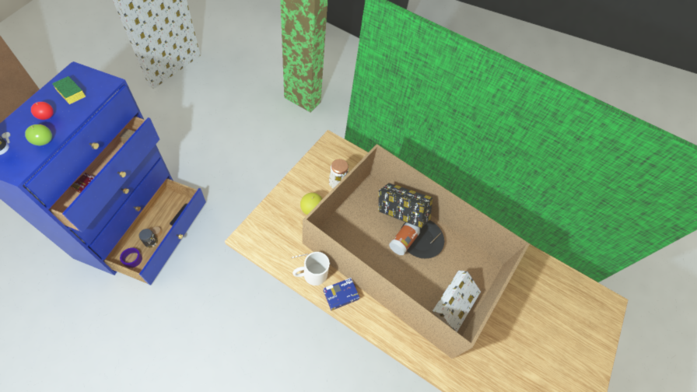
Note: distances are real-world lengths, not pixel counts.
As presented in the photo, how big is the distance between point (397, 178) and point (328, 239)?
0.40m

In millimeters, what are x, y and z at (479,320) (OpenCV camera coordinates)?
(383, 364, 1161)

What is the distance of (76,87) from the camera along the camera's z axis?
1557 mm

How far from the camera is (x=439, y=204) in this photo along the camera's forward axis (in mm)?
1402

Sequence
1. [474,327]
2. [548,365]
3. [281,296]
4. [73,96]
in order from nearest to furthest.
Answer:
[474,327] → [548,365] → [73,96] → [281,296]

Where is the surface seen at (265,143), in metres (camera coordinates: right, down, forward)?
(-0.546, -0.346, 2.623)

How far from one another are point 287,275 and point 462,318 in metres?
0.57

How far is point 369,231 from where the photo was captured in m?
1.41

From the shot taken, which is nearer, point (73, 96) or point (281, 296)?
point (73, 96)

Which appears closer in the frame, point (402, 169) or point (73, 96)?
point (402, 169)

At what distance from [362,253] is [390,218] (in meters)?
0.17

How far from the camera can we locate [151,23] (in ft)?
8.12

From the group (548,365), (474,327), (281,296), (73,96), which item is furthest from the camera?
(281,296)

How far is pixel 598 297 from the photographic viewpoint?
4.512 feet

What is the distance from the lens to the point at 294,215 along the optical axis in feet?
4.65

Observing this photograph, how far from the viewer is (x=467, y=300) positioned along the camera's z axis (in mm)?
1265

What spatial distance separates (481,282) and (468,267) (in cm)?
6.5

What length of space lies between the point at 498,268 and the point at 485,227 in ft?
0.57

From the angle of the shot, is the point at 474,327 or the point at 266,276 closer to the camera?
the point at 474,327

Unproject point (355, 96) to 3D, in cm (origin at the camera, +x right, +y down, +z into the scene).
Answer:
(3.1, -42.5, 168.9)

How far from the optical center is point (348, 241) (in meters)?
1.38

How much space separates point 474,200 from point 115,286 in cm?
182.4

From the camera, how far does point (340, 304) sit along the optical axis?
1236 millimetres
